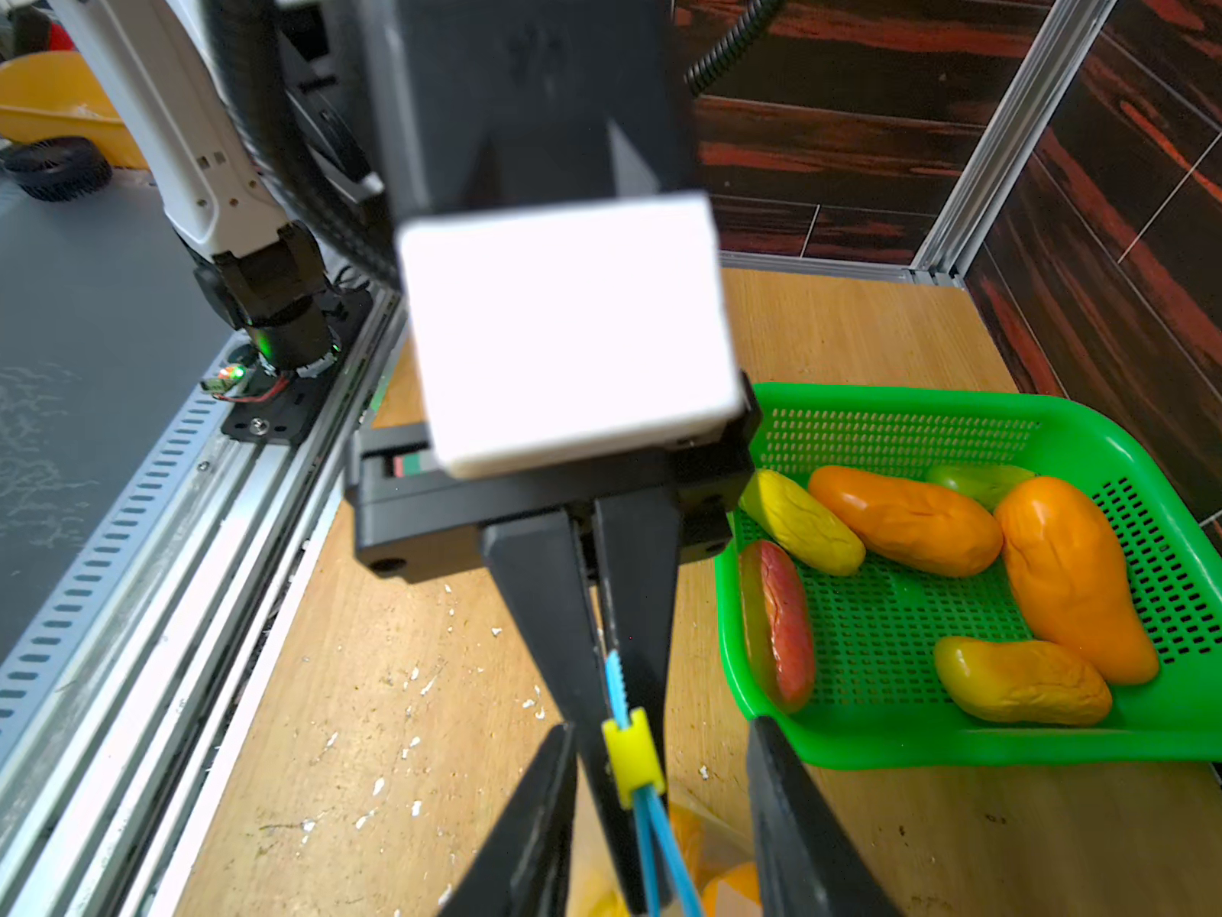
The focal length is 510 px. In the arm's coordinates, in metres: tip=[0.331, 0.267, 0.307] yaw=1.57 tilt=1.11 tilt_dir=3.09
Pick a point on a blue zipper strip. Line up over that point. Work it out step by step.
Blue zipper strip: at (615, 678)
Where the gripper would land: (651, 750)
Gap right in the image ~ -0.008 m
Gap up in the image ~ 0.012 m
Image right, in the arm's axes = (cos(yaw), sin(yaw)) = (cos(1.57), sin(1.57)) = (0.001, 1.000)
Image up, in the arm's axes = (-sin(yaw), cos(yaw)) = (-1.000, 0.001)
Move = gap right * image right + gap up * image up = -0.008 * (0.001, 1.000) + 0.012 * (-1.000, 0.001) = (-0.012, -0.008) m
Target = tip + move = (0.331, 0.267) + (-0.012, -0.008) = (0.319, 0.259) m
Distance to move = sqrt((-0.012)**2 + (-0.008)**2) = 0.014 m
Lined up before moving (within 0.02 m)? 0.014 < 0.02, so yes
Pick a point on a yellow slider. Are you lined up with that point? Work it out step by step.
Yellow slider: at (632, 758)
Where the gripper would land: (651, 750)
Gap right in the image ~ -0.004 m
Gap up in the image ~ -0.001 m
Image right, in the arm's axes = (cos(yaw), sin(yaw)) = (cos(1.57), sin(1.57)) = (0.001, 1.000)
Image up, in the arm's axes = (-sin(yaw), cos(yaw)) = (-1.000, 0.001)
Move = gap right * image right + gap up * image up = -0.004 * (0.001, 1.000) + (-0.001) * (-1.000, 0.001) = (0.001, -0.004) m
Target = tip + move = (0.331, 0.267) + (0.001, -0.004) = (0.332, 0.263) m
Distance to move = sqrt(0.001**2 + (-0.004)**2) = 0.004 m
Lined up (within 0.02 m)? 0.004 < 0.02, so yes
